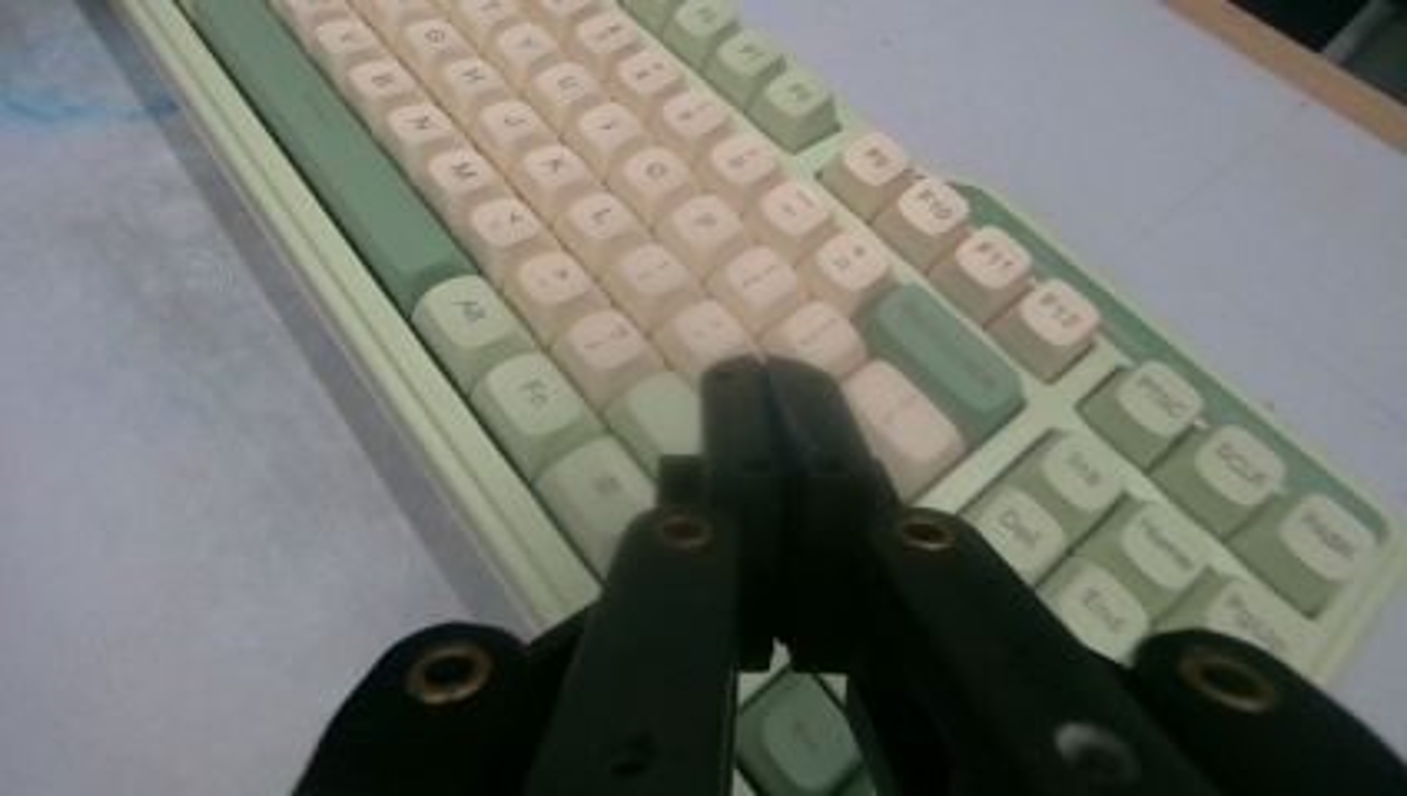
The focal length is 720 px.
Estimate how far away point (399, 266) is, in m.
0.149
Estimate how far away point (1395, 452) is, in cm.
20.6
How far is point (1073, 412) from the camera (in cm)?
15.6
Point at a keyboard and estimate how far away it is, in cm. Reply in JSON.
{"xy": [582, 203], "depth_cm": 16.4}
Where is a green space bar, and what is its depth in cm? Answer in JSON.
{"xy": [413, 257], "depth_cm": 15.1}
